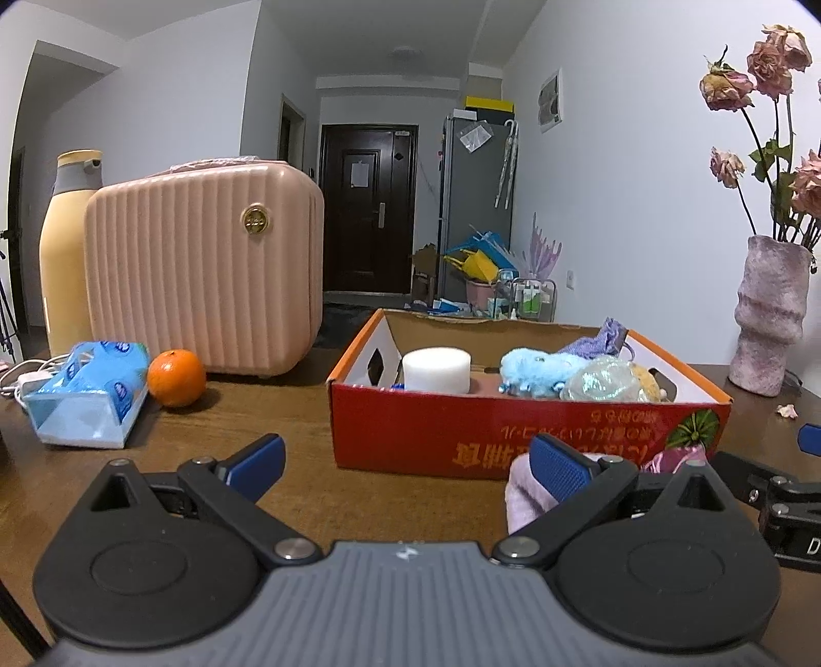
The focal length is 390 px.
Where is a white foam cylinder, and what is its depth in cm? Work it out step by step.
Position in the image: (435, 369)
Endpoints: (402, 368), (470, 371)
Apparent size = √((470 - 402)² + (371 - 368)²) = 68 px
Physical size ≈ 5.8 cm
Distance = focal length × physical size / apparent size = 390 × 5.8 / 68 = 33.3 cm
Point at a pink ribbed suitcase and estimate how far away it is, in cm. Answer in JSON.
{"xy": [205, 276], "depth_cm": 35.7}
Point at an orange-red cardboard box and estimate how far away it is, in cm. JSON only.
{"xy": [461, 436], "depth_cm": 25.1}
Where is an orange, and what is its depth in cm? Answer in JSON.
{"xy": [176, 377], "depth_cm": 31.6}
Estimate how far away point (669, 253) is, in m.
0.960
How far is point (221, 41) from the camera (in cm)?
189.8
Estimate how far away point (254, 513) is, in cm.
7.0
